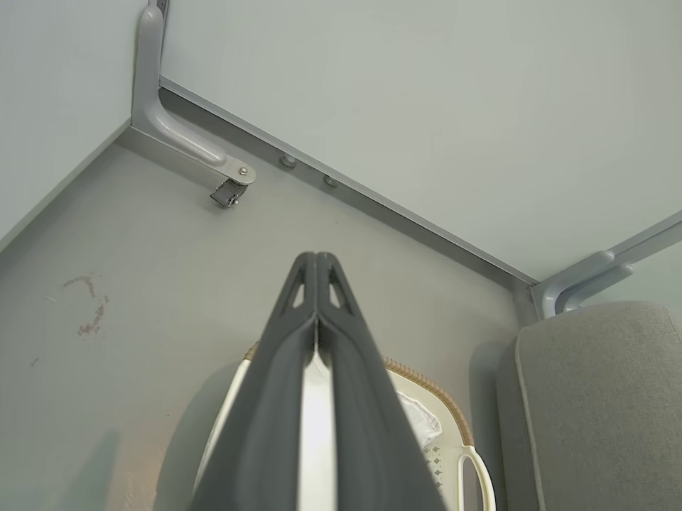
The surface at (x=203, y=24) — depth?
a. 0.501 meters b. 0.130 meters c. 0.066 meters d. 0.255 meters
a. 0.501 meters
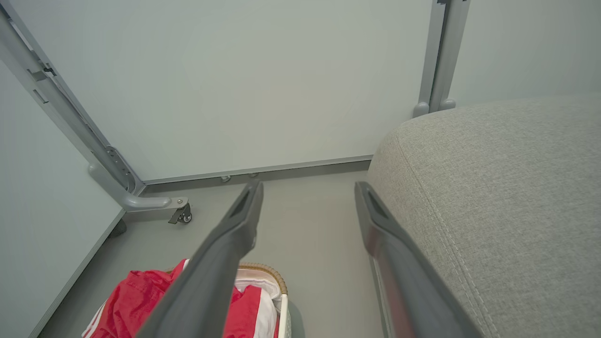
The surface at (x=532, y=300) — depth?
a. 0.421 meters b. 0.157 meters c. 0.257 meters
b. 0.157 meters
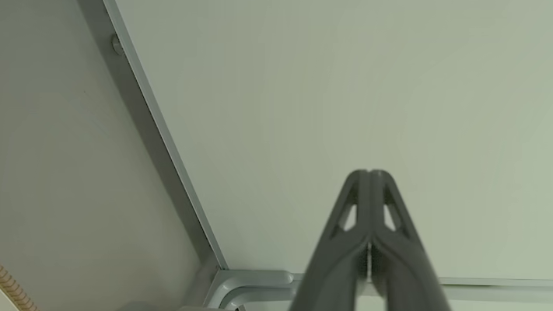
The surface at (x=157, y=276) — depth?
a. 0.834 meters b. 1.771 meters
a. 0.834 meters
